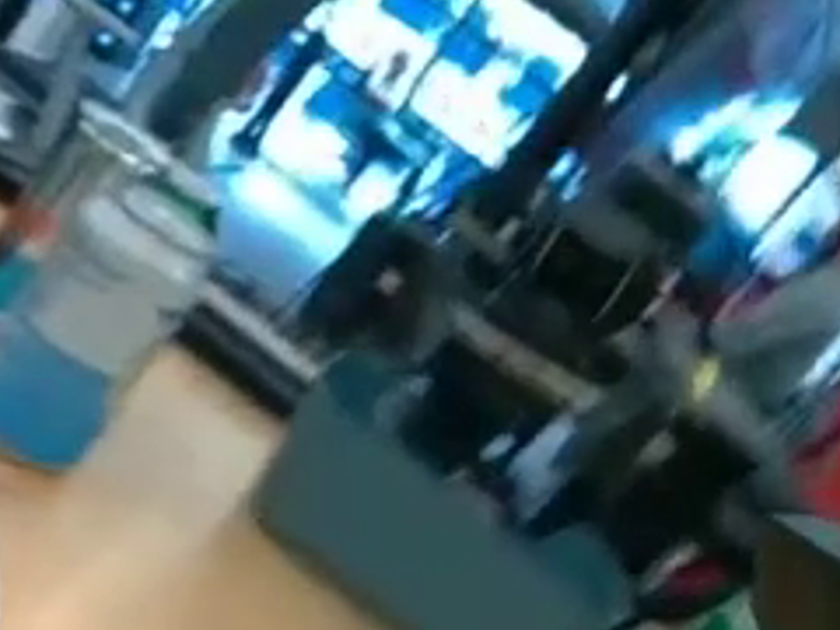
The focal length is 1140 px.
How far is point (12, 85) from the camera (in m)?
4.43
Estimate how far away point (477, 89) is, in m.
4.13
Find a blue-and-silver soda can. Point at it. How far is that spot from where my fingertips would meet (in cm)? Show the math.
Where the fingertips would meet: at (370, 573), depth ≈ 11.0 cm
Blue-and-silver soda can: at (82, 330), depth ≈ 47.9 cm
Ahead = object depth - fingertip depth = 47.9 - 11.0 = 36.9 cm
Right of the fingertips ≈ -8.7 cm
Down from the fingertips ≈ -3.8 cm
Total distance = sqrt(ahead^2 + right^2 + down^2) = sqrt(36.9^2 + (-8.7)^2 + (-3.8)^2) = 38.1 cm
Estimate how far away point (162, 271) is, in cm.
47.3
